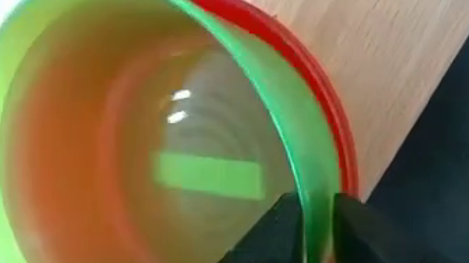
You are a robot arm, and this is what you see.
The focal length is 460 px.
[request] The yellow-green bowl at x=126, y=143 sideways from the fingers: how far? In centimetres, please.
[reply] The lateral move that lines the hand up with the yellow-green bowl at x=126, y=143 is 6.6 centimetres to the left.
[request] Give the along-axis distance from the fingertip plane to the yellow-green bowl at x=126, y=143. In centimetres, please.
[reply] Ignoring sideways offset, the yellow-green bowl at x=126, y=143 is ahead of the fingertips along the gripper's pointing direction by 6.2 centimetres.
